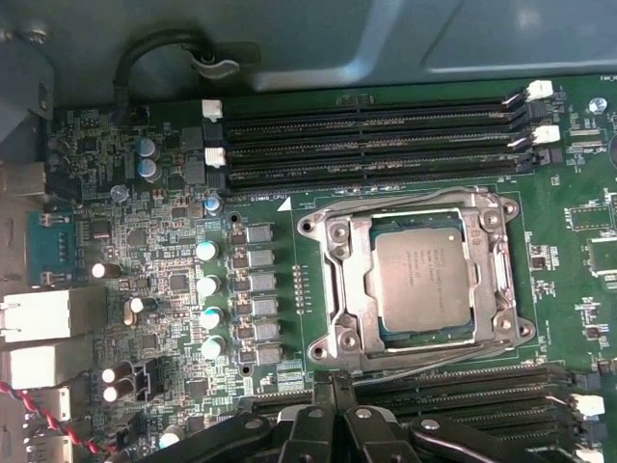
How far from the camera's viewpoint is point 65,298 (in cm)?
13.6

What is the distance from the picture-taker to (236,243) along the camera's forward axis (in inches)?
6.65

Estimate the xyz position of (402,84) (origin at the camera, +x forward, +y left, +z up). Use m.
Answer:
(0.182, -0.045, 0.073)

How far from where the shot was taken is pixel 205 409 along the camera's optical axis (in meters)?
0.16

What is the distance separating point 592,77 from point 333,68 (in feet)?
0.43

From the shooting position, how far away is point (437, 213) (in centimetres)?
17.1

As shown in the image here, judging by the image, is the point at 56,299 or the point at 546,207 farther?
the point at 546,207

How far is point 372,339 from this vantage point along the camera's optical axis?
16.1 cm

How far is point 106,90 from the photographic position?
0.16 metres

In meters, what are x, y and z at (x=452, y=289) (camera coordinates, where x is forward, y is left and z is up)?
(0.164, -0.062, -0.023)

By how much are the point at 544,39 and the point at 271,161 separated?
0.12 m

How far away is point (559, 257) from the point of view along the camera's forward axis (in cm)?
17.7

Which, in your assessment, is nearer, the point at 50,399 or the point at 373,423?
the point at 373,423

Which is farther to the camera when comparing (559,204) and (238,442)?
(559,204)

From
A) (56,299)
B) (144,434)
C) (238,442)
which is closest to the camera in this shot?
(238,442)

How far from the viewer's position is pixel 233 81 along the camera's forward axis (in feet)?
0.55

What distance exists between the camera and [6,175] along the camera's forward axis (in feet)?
0.47

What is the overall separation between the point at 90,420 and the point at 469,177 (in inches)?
7.77

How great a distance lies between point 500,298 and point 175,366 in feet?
0.48

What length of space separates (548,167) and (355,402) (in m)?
0.14

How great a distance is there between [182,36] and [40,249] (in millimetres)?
104

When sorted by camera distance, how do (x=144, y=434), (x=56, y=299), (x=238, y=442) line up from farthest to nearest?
(x=144, y=434) > (x=56, y=299) > (x=238, y=442)

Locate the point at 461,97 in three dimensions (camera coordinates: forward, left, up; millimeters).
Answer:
(180, -72, 66)
